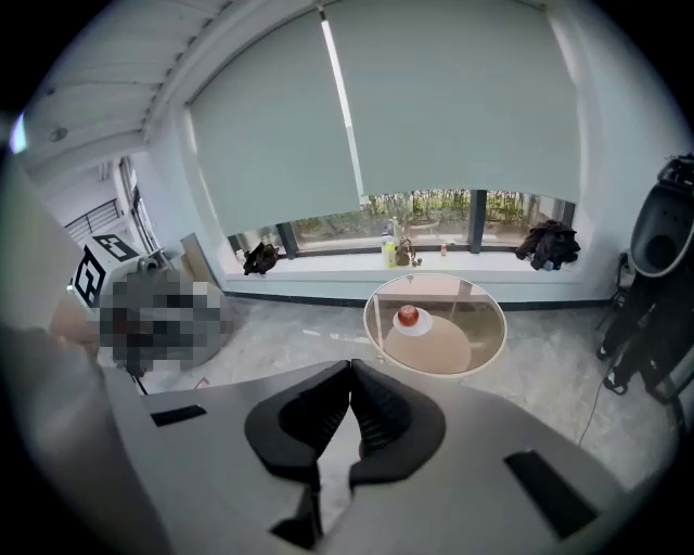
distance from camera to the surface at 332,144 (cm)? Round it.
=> 104 centimeters
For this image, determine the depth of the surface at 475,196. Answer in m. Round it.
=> 1.00 meters
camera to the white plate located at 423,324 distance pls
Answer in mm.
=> 644 millimeters
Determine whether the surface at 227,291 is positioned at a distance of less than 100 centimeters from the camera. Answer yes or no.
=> No
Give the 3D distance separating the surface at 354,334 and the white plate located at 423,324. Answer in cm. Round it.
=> 76 centimeters
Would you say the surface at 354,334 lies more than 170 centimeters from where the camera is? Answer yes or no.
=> No
